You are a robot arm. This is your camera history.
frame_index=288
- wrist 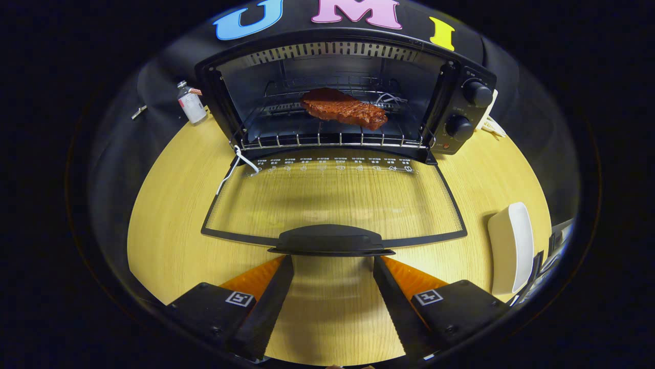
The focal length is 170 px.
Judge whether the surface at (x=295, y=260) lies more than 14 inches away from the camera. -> no
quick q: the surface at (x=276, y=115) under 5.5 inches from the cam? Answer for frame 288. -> no
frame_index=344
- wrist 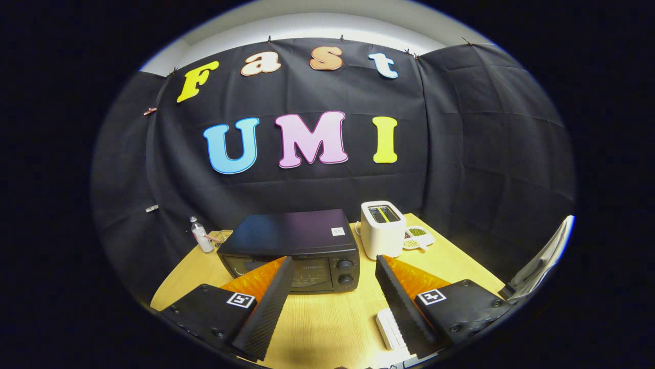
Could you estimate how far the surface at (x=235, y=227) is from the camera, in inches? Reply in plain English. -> Depth: 31.5 inches.
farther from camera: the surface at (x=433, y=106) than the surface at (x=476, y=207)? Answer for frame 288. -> no
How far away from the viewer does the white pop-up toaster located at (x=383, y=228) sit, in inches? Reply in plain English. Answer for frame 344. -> Approximately 17.3 inches.
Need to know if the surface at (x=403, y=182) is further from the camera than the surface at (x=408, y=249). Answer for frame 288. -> yes
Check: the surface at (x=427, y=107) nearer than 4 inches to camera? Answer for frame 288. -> no
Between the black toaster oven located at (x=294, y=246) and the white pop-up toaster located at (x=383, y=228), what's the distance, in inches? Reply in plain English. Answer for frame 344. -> About 9.8 inches.
